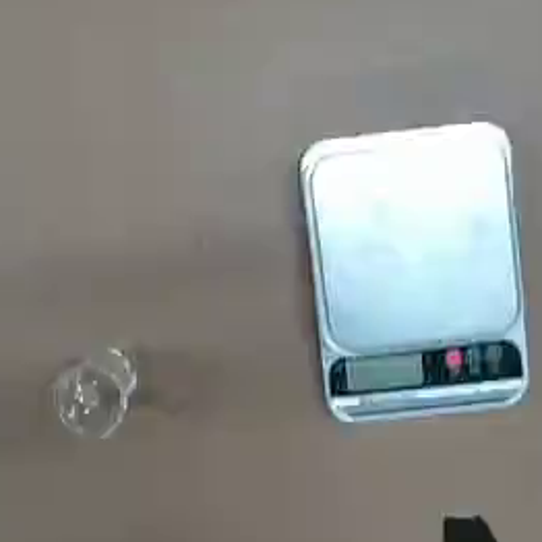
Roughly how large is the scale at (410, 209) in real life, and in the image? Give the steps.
Real span ~ 20.5 cm
Edges: (402, 130), (430, 414)
Span in pixels = sqrt((430 - 402)**2 + (414 - 130)**2) = 285 px
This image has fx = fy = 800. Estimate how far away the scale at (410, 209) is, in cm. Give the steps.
Distance from the camera = focal length * real span / span in pixels = 800 * 20.5 / 285 = 57.5 cm
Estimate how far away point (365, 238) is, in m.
0.553
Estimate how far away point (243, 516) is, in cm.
61.0
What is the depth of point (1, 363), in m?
0.605
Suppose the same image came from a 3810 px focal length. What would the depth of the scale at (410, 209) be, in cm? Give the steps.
Distance from the camera = focal length * real span / span in pixels = 3810 * 20.5 / 285 = 274.1 cm
